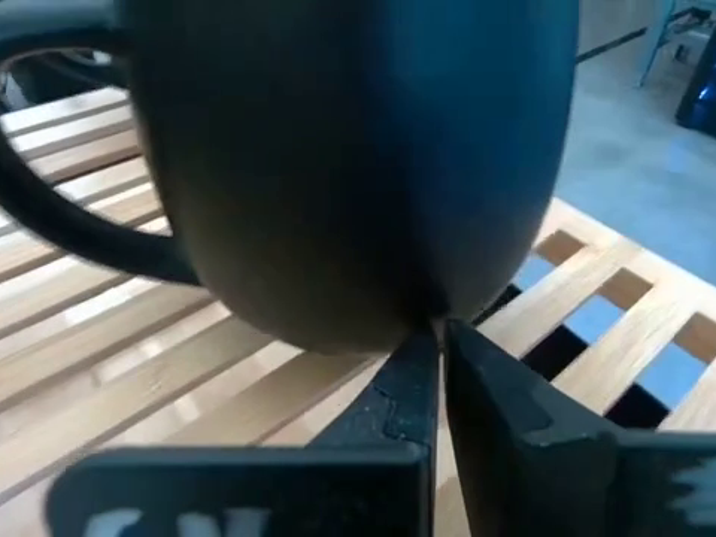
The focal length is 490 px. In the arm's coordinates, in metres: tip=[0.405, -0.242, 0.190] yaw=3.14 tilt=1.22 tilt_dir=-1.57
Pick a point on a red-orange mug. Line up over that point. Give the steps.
Red-orange mug: pixel (343, 164)
Going straight down, the gripper lands at: (434, 350)
Gap right in the picture ≈ -0.018 m
Gap up in the picture ≈ 0.004 m
Picture right, in the arm's axes = (cos(yaw), sin(yaw)) = (cos(3.14), sin(3.14)) = (-1.000, 0.002)
Picture up, in the arm's axes = (-sin(yaw), cos(yaw)) = (-0.002, -1.000)
Move = gap right · picture right + gap up · picture up = -0.018 · (-1.000, 0.002) + 0.004 · (-0.002, -1.000) = (0.018, -0.004) m
Goal = tip + move = (0.405, -0.242) + (0.018, -0.004) = (0.423, -0.246) m
Length of the move = √(0.018² + (-0.004)²) = 0.018 m
Lined up already (within 0.02 m)? 0.018 < 0.02, so yes
